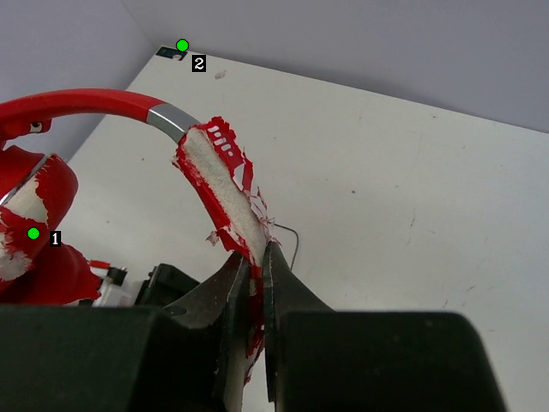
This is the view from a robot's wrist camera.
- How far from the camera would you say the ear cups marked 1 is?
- approximately 133 millimeters
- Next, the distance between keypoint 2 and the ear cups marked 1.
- approximately 917 millimeters
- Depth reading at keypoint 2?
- approximately 909 millimeters
